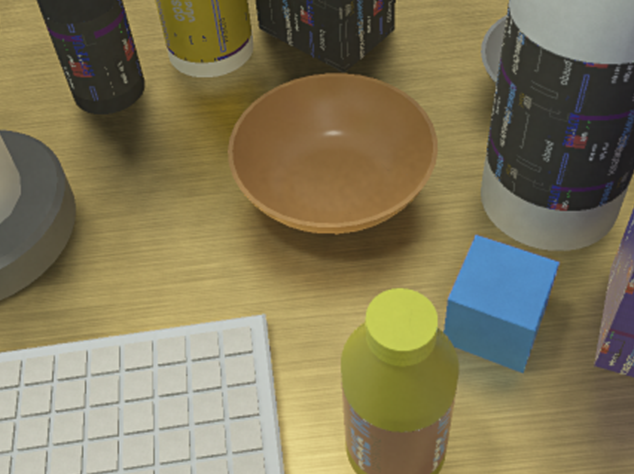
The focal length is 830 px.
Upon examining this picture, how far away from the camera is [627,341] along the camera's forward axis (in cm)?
44.6

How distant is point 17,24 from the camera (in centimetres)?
69.1

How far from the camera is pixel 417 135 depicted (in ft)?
1.812

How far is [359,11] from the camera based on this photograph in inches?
23.66

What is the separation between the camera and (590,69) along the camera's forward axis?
1.325 feet

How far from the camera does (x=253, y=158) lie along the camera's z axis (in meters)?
0.558

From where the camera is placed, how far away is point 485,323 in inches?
17.83

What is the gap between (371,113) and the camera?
57.7cm

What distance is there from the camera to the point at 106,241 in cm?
54.6
